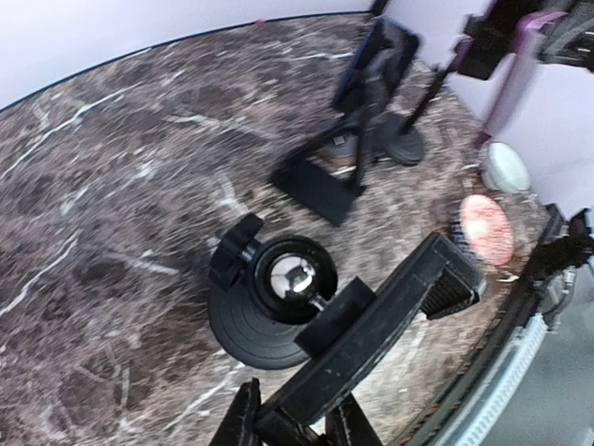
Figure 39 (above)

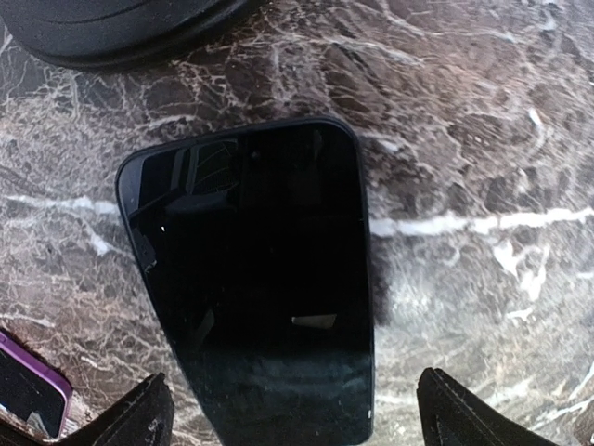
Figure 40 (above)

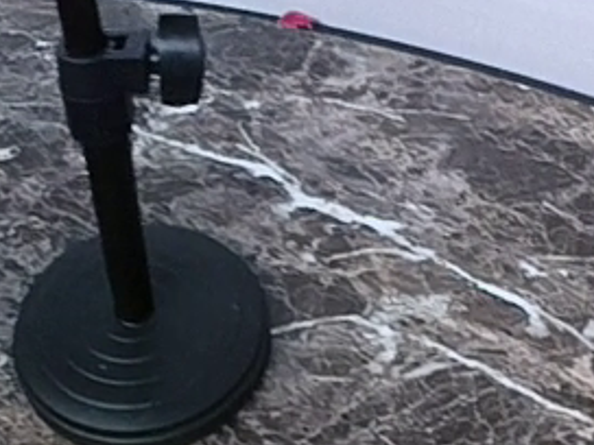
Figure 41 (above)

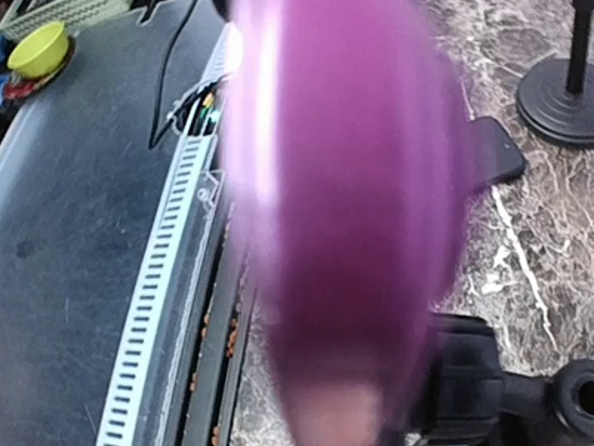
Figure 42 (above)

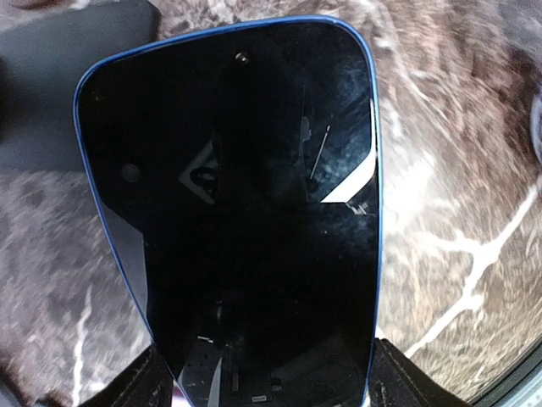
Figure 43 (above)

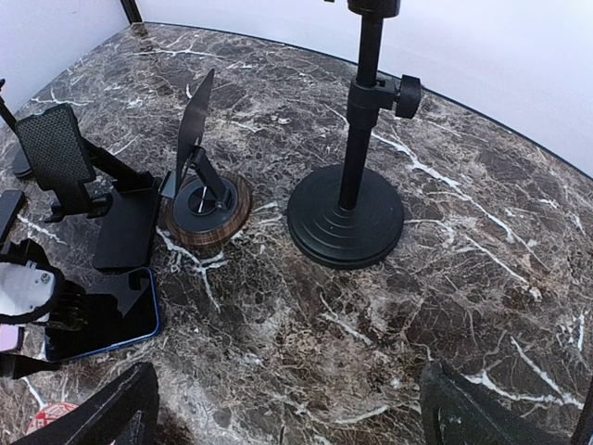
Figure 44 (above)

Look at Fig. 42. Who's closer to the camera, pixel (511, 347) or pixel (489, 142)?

Should be pixel (511, 347).

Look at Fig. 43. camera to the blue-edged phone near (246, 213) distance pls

Maybe 2.6 inches.

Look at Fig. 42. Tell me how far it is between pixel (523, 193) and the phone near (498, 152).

Just about 1.7 inches.

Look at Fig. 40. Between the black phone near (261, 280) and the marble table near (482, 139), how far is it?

They're about 3.4 inches apart.

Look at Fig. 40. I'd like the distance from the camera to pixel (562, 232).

Estimated at 4.1 inches.

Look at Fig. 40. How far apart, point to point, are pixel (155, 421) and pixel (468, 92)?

That's roughly 5.7 inches.

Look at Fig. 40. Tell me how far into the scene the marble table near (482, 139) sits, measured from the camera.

Roughly 3.6 inches.

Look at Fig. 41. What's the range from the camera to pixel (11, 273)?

It's 13.5 inches away.

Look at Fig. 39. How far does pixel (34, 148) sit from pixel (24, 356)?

It's about 11.1 inches.

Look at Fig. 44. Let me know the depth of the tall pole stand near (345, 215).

That's 11.1 inches.

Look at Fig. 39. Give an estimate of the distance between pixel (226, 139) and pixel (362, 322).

Roughly 15.8 inches in a straight line.

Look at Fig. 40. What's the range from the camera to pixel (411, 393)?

Looks like 4.9 inches.

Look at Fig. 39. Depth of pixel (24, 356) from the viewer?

It's about 9.7 inches away.

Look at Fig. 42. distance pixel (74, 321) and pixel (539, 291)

Approximately 16.8 inches.

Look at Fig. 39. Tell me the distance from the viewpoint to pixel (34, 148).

Looks like 13.5 inches.

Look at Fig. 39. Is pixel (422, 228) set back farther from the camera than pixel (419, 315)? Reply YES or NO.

YES

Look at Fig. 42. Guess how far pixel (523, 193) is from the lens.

15.8 inches, roughly.

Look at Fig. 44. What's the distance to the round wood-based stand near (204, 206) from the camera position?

The camera is 12.2 inches from the round wood-based stand near (204, 206).

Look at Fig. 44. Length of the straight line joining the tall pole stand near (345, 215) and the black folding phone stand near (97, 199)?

It comes to 8.5 inches.

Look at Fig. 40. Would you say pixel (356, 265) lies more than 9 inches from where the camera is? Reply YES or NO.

NO

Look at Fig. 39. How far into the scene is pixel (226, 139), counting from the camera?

That's 17.1 inches.

